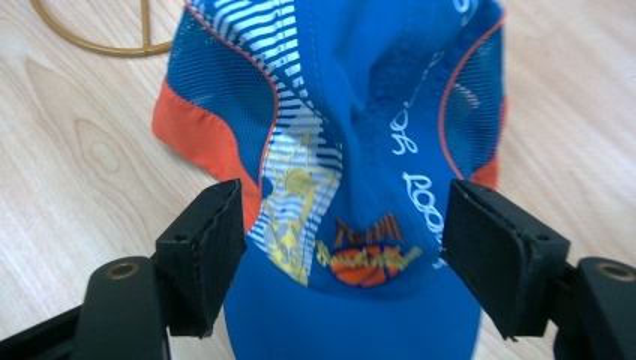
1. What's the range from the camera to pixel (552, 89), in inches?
I'd estimate 9.0 in.
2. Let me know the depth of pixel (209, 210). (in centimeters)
Somewhere near 7.9 cm.
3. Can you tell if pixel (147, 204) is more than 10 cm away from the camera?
yes
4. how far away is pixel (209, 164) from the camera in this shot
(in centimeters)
Roughly 19.5 cm.
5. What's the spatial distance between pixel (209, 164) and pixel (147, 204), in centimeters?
They're about 4.6 cm apart.
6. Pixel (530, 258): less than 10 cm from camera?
yes
